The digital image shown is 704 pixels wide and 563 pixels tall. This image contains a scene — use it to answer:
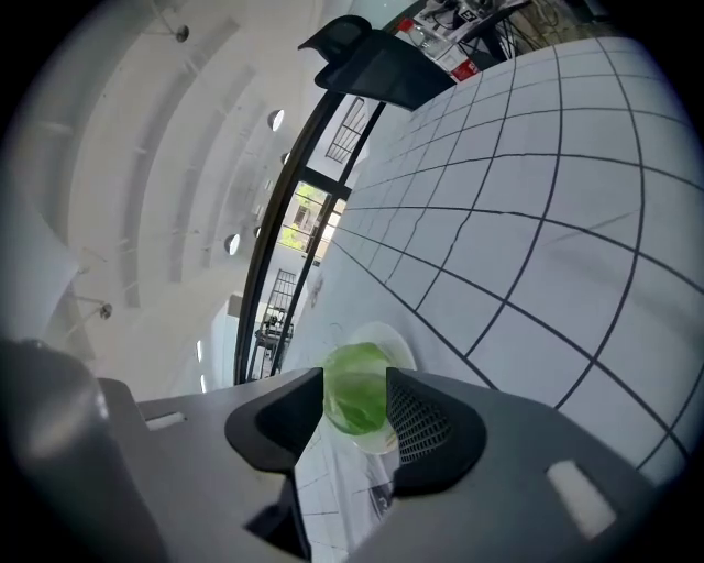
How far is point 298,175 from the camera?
0.570m

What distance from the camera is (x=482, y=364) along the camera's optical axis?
9.3 cm

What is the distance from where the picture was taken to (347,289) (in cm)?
34.1

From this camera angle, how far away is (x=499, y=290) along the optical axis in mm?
97

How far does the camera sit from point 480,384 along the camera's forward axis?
89 mm

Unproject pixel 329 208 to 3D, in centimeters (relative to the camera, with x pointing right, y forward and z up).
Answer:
(-10.2, 67.6, 32.2)

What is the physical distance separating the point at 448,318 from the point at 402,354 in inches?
2.41

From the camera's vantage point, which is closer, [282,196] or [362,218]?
[362,218]

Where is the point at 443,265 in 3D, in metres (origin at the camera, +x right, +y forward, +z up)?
(0.089, 0.151, 0.017)

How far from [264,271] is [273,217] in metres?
0.229

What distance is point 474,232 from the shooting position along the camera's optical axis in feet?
0.417

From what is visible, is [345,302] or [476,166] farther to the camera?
[345,302]

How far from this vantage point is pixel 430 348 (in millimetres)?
138

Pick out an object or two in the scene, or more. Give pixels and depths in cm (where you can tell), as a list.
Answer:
- plate (381,332): 19.9 cm
- vegetable (354,416)

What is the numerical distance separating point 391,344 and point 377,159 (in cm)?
49.6

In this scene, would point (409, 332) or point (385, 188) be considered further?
point (385, 188)

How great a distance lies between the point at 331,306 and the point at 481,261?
325 mm

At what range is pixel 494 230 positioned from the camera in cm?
11.0
